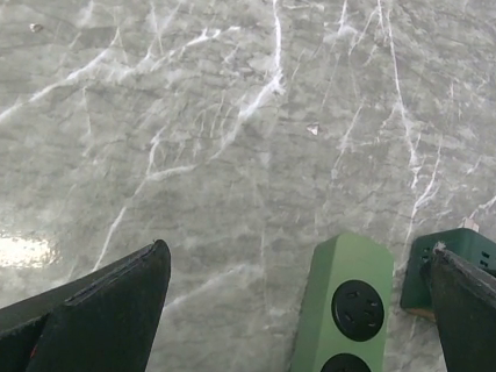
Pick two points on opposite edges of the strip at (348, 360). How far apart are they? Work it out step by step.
Real size ≈ 5.2 cm
Opposite edges: (294, 354), (382, 364)
Apparent size = √((382 - 294)² + (364 - 354)²) = 89 px
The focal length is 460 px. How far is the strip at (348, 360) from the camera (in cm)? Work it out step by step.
Depth = focal length · real size / apparent size = 460 · 5.2 / 89 = 26.9 cm
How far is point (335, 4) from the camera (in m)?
0.363
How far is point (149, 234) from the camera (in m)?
0.258
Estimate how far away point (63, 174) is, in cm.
24.3
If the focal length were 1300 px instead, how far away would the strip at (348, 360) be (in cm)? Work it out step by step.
Depth = focal length · real size / apparent size = 1300 · 5.2 / 89 = 76.0 cm
